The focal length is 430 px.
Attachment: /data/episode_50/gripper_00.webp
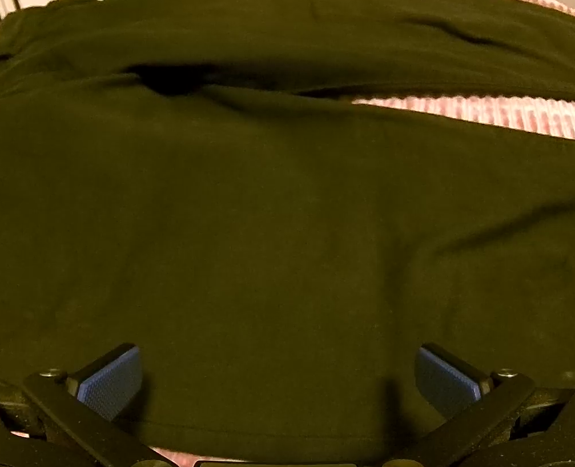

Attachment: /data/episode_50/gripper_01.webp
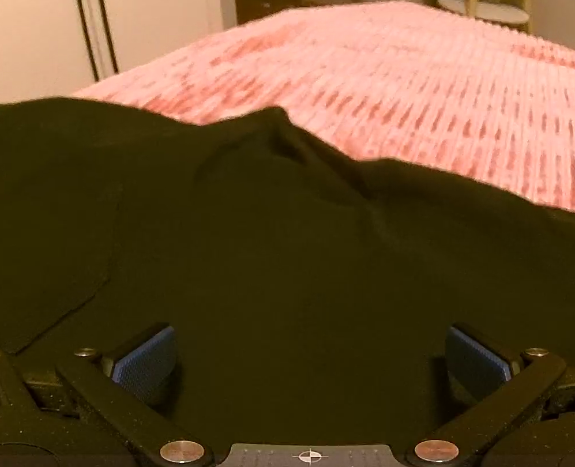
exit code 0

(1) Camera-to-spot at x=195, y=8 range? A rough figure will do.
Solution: 121 cm.
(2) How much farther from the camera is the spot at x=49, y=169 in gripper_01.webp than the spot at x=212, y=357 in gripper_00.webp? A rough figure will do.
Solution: 6 cm.
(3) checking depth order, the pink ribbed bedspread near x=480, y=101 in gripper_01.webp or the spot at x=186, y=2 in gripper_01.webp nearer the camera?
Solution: The pink ribbed bedspread near x=480, y=101 in gripper_01.webp.
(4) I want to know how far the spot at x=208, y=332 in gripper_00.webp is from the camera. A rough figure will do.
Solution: 17 cm.
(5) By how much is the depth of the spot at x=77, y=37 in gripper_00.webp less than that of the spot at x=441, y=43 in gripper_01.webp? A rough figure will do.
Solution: 16 cm.
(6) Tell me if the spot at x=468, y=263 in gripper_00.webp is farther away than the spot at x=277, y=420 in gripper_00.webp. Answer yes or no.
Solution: Yes.
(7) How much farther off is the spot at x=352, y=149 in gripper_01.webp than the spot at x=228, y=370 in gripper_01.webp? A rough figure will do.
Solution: 14 cm.
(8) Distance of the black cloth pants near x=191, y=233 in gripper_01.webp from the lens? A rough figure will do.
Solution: 21 cm.
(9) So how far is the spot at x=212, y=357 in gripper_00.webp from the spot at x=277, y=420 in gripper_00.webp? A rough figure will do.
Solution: 4 cm.
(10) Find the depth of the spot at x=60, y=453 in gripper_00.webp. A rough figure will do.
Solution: 6 cm.
